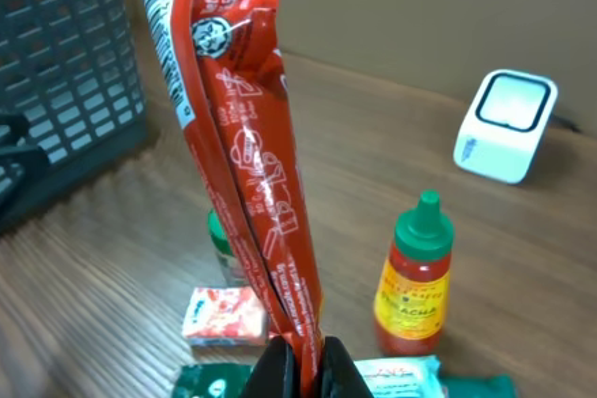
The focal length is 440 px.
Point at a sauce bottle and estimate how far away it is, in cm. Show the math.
Pixel: (415, 276)
Edges: (384, 269), (448, 276)
Size in pixels = √((448 − 384)² + (276 − 269)²) = 64 px
Physical size ≈ 4.7 cm
Distance from the camera = focal length × physical size / size in pixels = 440 × 4.7 / 64 = 32.3 cm
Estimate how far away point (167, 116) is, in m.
0.71
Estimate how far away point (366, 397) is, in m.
0.07
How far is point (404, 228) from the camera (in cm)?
31.3
